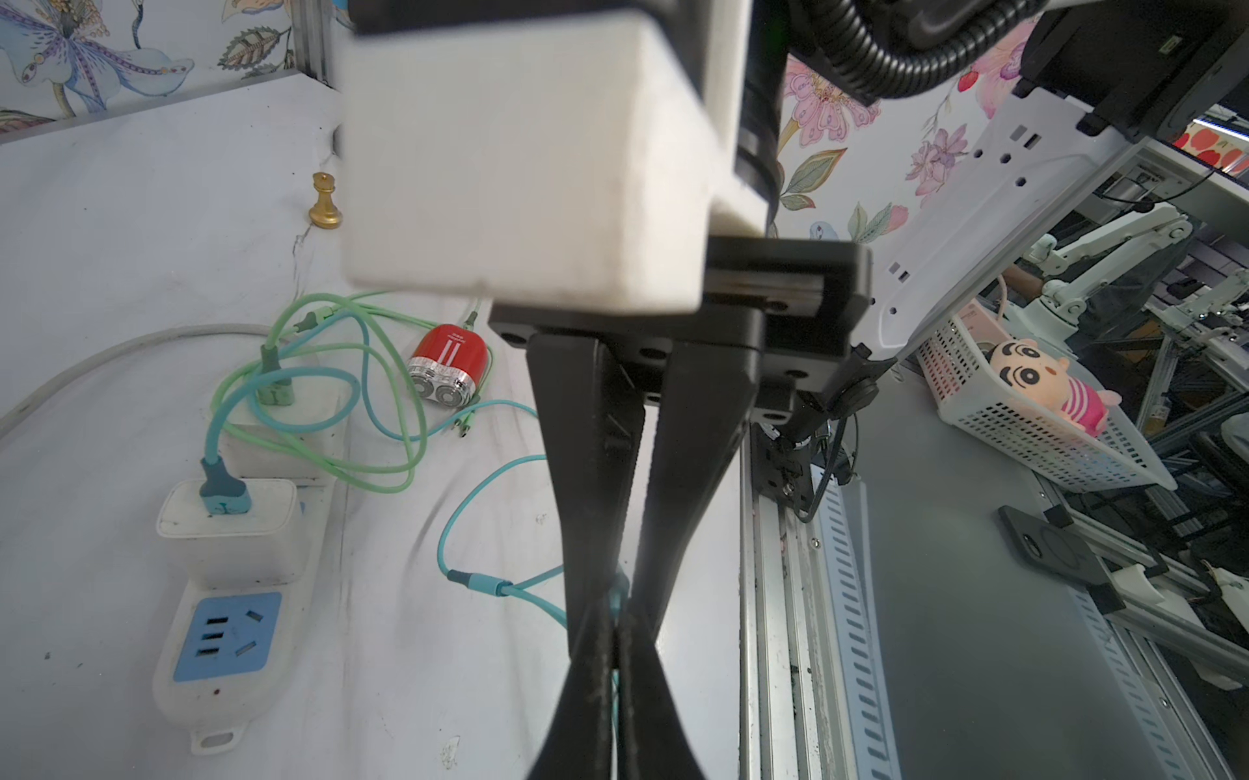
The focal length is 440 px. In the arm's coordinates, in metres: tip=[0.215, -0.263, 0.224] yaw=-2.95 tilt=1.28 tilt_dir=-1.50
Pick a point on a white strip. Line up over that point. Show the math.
White strip: at (223, 702)
Spot straight below the gripper: (476, 760)
Offset right in the image ≈ -0.118 m
Offset up in the image ≈ 0.013 m
Image right, in the arm's axes = (cos(yaw), sin(yaw)) = (cos(-2.95), sin(-2.95)) = (-0.982, -0.190)
Image up, in the arm's axes = (-sin(yaw), cos(yaw)) = (0.190, -0.982)
Move = offset right × image right + offset up × image up = -0.118 × (-0.982, -0.190) + 0.013 × (0.190, -0.982) = (0.118, 0.010) m
New position = tip + move = (0.215, -0.263) + (0.118, 0.010) = (0.333, -0.253) m
Distance to move = √(0.118² + 0.010²) = 0.118 m
Lined up already (within 0.02 m)? 0.118 ≥ 0.02, so no
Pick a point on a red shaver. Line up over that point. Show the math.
Red shaver: at (445, 361)
Spot straight below the gripper: (476, 760)
Offset right in the image ≈ -0.080 m
Offset up in the image ≈ 0.229 m
Image right, in the arm's axes = (cos(yaw), sin(yaw)) = (cos(-2.95), sin(-2.95)) = (-0.982, -0.190)
Image up, in the arm's axes = (-sin(yaw), cos(yaw)) = (0.190, -0.982)
Move = offset right × image right + offset up × image up = -0.080 × (-0.982, -0.190) + 0.229 × (0.190, -0.982) = (0.122, -0.210) m
New position = tip + move = (0.215, -0.263) + (0.122, -0.210) = (0.337, -0.473) m
Distance to move = √(0.122² + (-0.210)²) = 0.243 m
Lined up already (within 0.02 m)? 0.243 ≥ 0.02, so no
